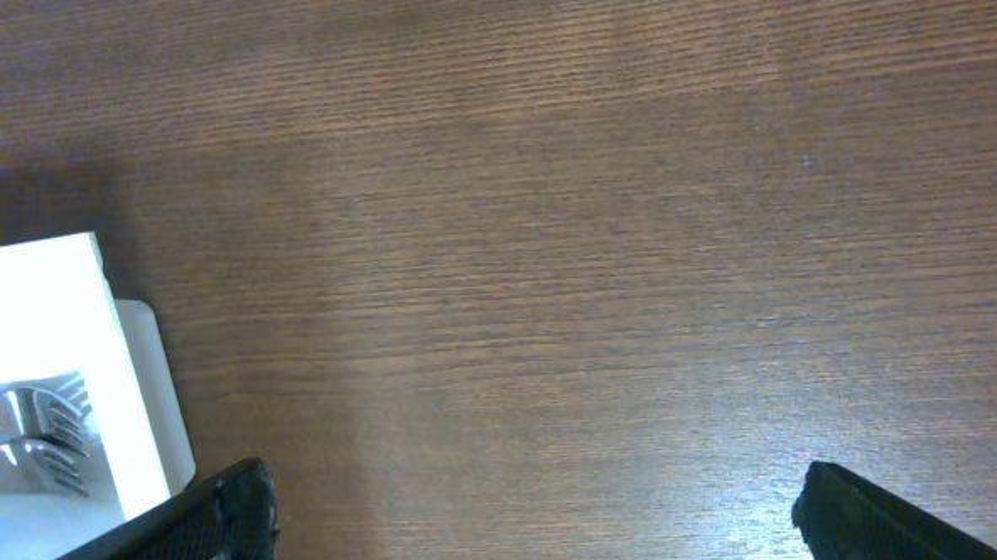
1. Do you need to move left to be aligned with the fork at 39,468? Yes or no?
yes
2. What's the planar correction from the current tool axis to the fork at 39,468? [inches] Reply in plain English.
The sideways and vertical offset from the gripper's axis to the fork at 39,468 is 8.4in to the left and 3.8in down.
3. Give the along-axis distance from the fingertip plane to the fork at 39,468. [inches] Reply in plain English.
For the fingertips to be even with the fork at 39,468, the arm must advance 4.2in.
